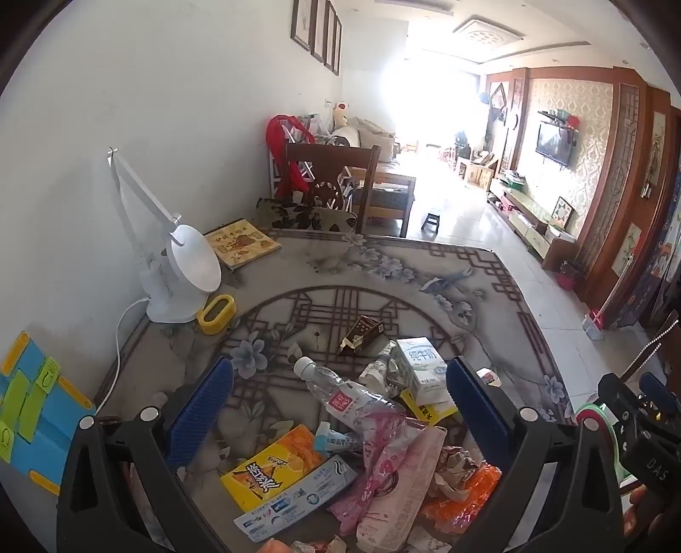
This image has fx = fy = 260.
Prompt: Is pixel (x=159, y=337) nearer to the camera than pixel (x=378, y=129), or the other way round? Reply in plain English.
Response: Pixel (x=159, y=337), it seems.

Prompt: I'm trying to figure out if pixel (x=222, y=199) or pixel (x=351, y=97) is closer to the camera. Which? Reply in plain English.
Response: Pixel (x=222, y=199), it seems.

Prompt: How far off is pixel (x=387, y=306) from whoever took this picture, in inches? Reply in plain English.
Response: Estimated at 20.4 inches.

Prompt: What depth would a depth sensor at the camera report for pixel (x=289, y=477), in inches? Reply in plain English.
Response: Pixel (x=289, y=477) sits about 9.3 inches away.

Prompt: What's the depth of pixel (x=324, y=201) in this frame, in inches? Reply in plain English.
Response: 42.9 inches or so.

